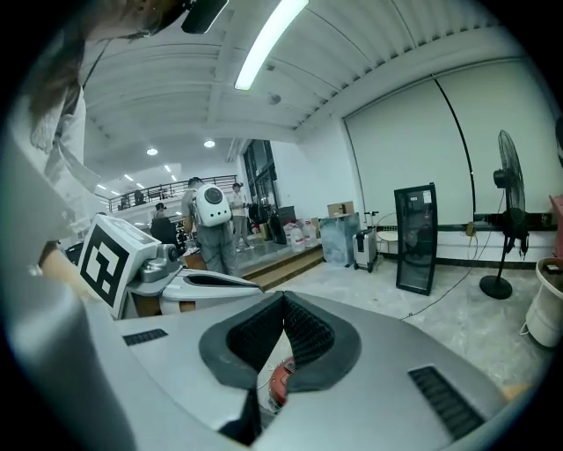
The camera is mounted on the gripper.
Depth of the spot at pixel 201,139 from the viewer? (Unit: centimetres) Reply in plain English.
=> In camera coordinates, the spot at pixel 201,139 has a depth of 487.8 centimetres.
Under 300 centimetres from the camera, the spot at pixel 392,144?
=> yes
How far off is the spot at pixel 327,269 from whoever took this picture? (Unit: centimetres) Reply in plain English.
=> The camera sees the spot at pixel 327,269 at a depth of 207.9 centimetres.
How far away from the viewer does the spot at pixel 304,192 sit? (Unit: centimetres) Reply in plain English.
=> Looking through the camera, the spot at pixel 304,192 is about 321.1 centimetres away.
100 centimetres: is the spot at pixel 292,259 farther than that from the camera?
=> yes
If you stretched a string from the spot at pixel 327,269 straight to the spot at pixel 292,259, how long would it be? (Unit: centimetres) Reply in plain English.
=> The actual distance between the spot at pixel 327,269 and the spot at pixel 292,259 is close to 67.2 centimetres.
